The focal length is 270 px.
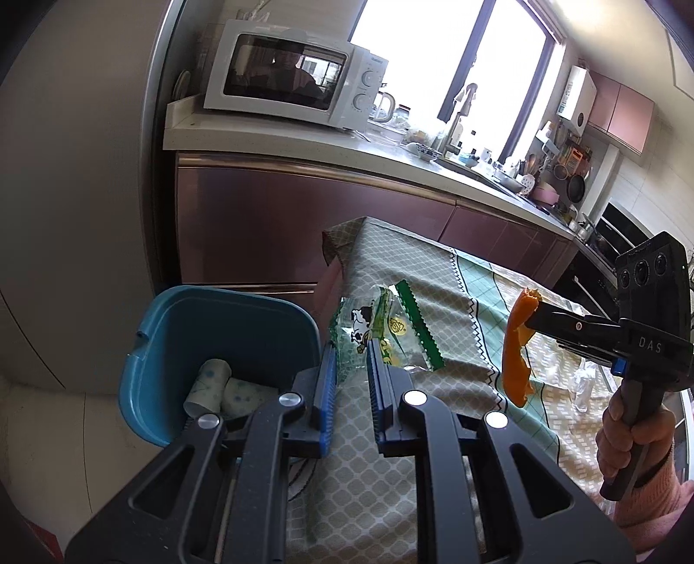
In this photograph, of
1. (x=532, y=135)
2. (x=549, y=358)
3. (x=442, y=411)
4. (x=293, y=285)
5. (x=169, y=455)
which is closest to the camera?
(x=169, y=455)

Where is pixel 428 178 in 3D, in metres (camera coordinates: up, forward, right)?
(0.259, 0.623, 0.199)

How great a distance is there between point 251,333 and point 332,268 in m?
0.205

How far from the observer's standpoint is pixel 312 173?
0.504m

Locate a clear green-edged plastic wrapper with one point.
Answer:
(381, 330)

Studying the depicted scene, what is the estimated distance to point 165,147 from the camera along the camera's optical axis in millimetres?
342

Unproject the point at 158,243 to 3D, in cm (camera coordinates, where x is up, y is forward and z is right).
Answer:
(7.7, 45.1, -40.1)

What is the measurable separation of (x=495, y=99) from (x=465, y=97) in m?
0.747

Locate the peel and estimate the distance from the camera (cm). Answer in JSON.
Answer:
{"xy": [513, 351], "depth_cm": 13.1}

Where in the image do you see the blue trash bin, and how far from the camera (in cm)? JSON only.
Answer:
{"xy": [173, 330], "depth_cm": 26.5}

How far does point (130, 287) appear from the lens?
15.70 inches

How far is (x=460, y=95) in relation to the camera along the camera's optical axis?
87.4 cm

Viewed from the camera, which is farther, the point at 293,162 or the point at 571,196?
the point at 571,196

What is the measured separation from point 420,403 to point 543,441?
253mm

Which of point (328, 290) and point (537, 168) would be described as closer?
point (328, 290)

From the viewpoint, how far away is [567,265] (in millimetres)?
1385

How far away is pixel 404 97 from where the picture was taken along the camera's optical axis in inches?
39.88

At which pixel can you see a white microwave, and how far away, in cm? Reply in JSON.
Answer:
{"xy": [295, 82], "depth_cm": 51.3}

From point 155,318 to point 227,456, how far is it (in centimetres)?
23.7

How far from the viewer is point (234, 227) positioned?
0.521 meters

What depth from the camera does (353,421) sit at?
0.567 ft
